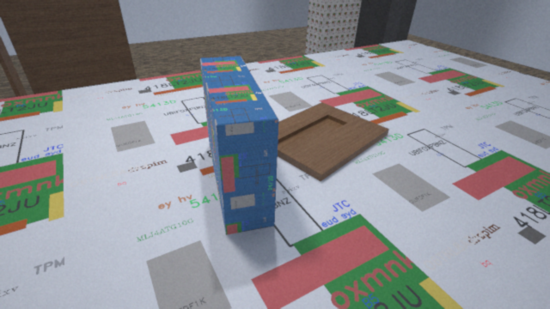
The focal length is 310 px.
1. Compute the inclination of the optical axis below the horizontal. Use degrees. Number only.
34
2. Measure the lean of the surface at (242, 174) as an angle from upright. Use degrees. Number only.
0
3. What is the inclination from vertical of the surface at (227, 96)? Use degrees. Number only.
90
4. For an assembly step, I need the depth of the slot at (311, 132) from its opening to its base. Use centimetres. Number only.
0.7
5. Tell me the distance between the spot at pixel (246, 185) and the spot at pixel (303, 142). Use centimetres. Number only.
18.5
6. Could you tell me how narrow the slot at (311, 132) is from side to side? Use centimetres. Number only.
3.8
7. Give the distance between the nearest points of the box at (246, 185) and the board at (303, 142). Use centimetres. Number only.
0.9
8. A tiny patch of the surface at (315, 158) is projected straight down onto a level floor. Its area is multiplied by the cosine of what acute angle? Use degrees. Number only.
0
